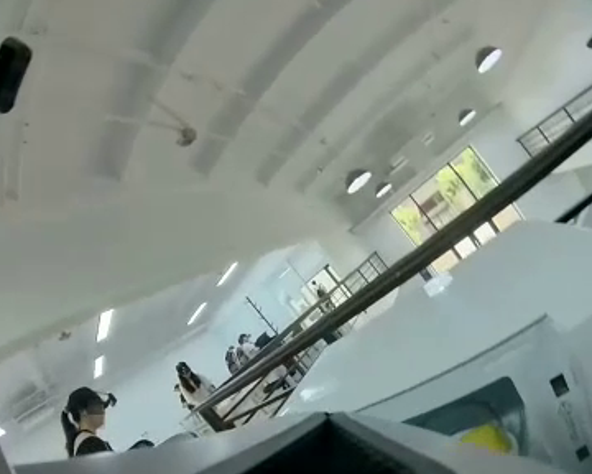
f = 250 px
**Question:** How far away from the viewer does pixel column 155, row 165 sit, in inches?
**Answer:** 126.8 inches

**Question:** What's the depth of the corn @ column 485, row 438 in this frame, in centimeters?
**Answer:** 17.4 centimeters

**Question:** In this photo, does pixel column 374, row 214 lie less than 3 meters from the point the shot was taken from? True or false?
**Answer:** False

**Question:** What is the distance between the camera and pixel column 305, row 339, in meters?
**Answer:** 1.102 meters

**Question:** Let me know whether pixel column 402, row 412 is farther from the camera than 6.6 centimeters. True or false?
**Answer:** True

